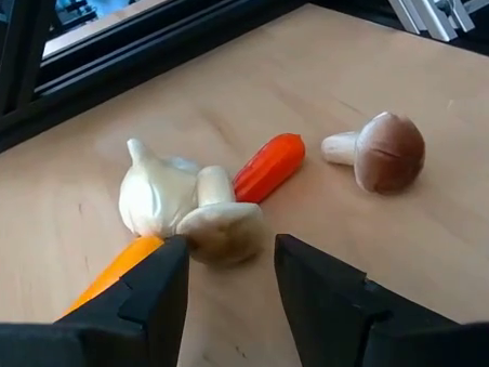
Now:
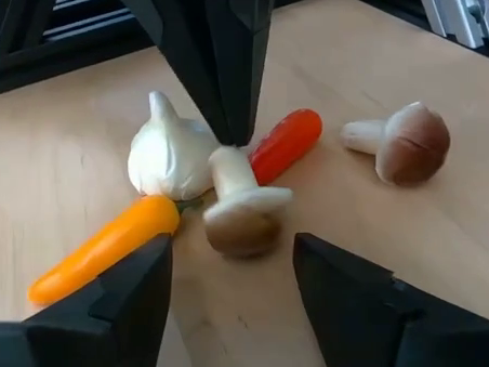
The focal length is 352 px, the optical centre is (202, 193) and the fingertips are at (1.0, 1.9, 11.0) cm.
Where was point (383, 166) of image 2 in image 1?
[362, 177]
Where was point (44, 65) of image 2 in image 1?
[38, 120]
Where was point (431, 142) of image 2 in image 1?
[403, 149]
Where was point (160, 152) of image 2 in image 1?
[145, 194]
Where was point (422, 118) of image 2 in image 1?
[391, 127]
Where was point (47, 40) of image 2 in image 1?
[38, 96]
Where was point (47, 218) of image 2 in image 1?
[52, 270]
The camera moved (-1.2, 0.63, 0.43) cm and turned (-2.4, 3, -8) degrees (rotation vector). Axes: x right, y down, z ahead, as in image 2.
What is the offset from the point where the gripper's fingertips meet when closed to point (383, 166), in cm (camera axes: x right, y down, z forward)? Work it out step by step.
Same point in image 1: (362, 177)
Lens distortion: small
Corrected for the turn = (362, 177) rotated by (2.4, -3, 8) degrees = (342, 183)
Parallax in x = 342 − 383 = -41 px
Pixels from centre = 342 − 202 = 140 px
Depth = (focal length × move right − pixels from centre × move ahead) ÷ parallax = (352 × (-1.2) − 140 × 0.43) ÷ (-41) = (-422.4 − 60.2) ÷ (-41) = -482.6 ÷ (-41) = 11.8 cm
Right of the camera = (x − centre x) × depth ÷ focal length = (383 − 202) × 11.8 ÷ 352 = 6.1 cm
Down from the camera = (y − centre y) × depth ÷ focal length = (166 − 193) × 11.8 ÷ 352 = -0.9 cm
From the fingertips = (right, down, depth) − fingertips = (6.1, -0.9, 11.8) − (1.0, 1.9, 11.0) = (5.1, -2.8, 0.8) cm
Is that point where the fingertips would close? no
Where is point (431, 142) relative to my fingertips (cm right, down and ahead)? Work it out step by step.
Same point in image 1: (403, 149)
Lens distortion: small
Corrected for the turn = (403, 149) rotated by (2.4, -3, 8) degrees = (385, 162)
Parallax in x = 385 − 431 = -46 px
Pixels from centre = 385 − 202 = 183 px
Depth = (focal length × move right − pixels from centre × move ahead) ÷ parallax = (352 × (-1.2) − 183 × 0.43) ÷ (-46) = (-422.4 − 78.69) ÷ (-46) = -501.09 ÷ (-46) = 10.9 cm
Right of the camera = (x − centre x) × depth ÷ focal length = (431 − 202) × 10.9 ÷ 352 = 7.1 cm
Down from the camera = (y − centre y) × depth ÷ focal length = (142 − 193) × 10.9 ÷ 352 = -1.6 cm
From the fingertips = (right, down, depth) − fingertips = (7.1, -1.6, 10.9) − (1.0, 1.9, 11.0) = (6.1, -3.5, -0.1) cm
Is that point where the fingertips would close? no
